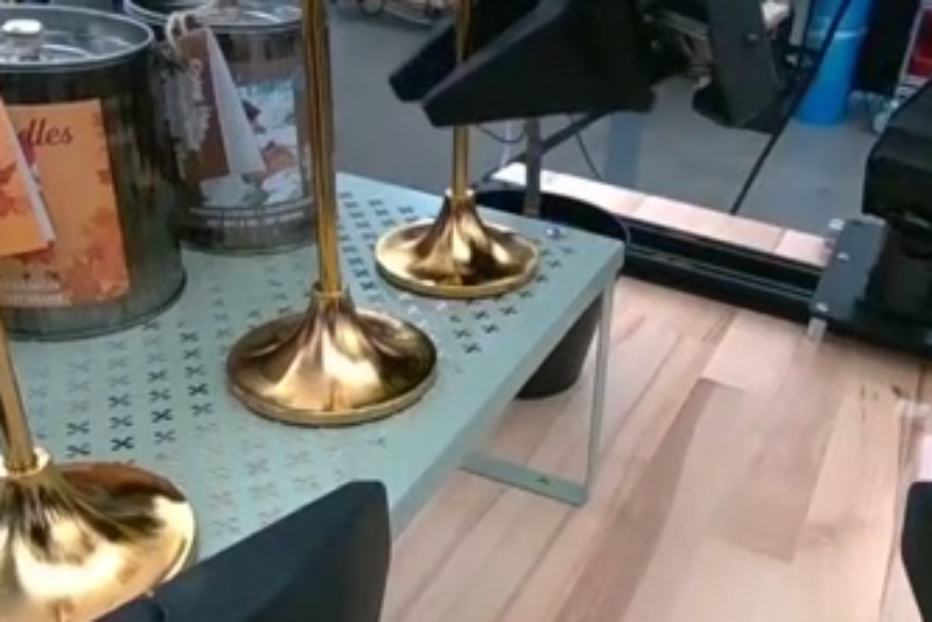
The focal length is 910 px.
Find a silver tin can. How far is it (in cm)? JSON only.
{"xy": [65, 57], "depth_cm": 27.0}
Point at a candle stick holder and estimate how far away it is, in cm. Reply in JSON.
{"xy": [51, 542], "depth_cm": 20.0}
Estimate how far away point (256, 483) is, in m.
0.248
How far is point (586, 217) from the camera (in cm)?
60.3
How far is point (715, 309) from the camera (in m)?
0.703
